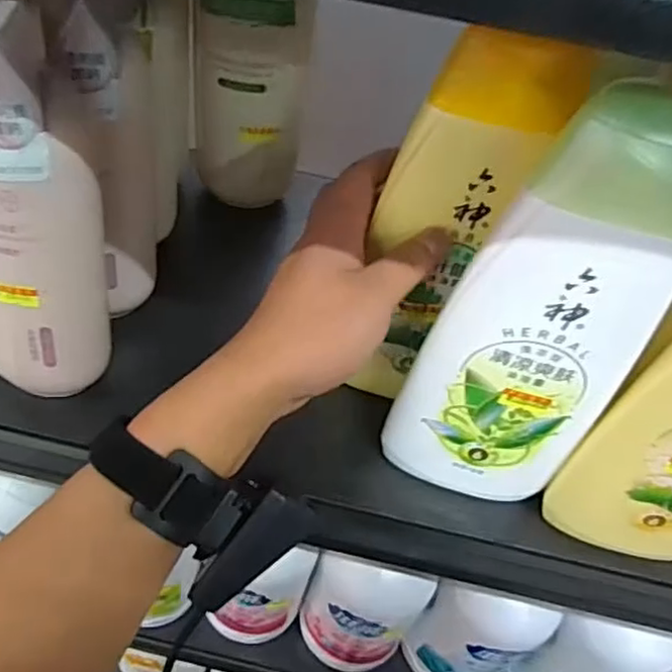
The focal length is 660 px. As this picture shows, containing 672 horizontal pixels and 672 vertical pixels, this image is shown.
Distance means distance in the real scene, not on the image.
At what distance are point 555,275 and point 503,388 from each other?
0.062m

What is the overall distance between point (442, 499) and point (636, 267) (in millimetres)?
168

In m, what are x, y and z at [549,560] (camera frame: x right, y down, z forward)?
(0.112, 0.120, 0.367)

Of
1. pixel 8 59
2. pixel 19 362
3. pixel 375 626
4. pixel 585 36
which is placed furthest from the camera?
pixel 375 626

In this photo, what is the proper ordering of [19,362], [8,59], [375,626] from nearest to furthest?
[8,59]
[19,362]
[375,626]

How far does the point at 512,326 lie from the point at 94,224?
0.192 m

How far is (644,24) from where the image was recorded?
0.536 ft

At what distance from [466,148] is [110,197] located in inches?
7.06

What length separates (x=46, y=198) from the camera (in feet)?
0.873

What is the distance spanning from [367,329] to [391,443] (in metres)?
0.089

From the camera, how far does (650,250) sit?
0.258 m

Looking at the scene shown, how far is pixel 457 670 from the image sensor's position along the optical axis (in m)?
0.580

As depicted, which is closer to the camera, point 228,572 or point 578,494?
point 228,572

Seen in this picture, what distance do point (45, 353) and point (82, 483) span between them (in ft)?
0.260

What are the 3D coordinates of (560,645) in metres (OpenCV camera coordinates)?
(0.181, 0.254, 0.561)

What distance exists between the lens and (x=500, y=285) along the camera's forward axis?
0.281m

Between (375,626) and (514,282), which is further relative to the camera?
(375,626)

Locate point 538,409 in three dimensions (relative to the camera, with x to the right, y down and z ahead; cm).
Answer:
(9.0, 3.4, 31.5)

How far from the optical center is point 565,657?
1.851ft

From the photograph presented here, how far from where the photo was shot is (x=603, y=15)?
0.537 feet

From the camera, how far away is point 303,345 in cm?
29.6

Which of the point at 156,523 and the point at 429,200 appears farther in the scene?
the point at 429,200

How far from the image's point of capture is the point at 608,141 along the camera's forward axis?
24.5cm
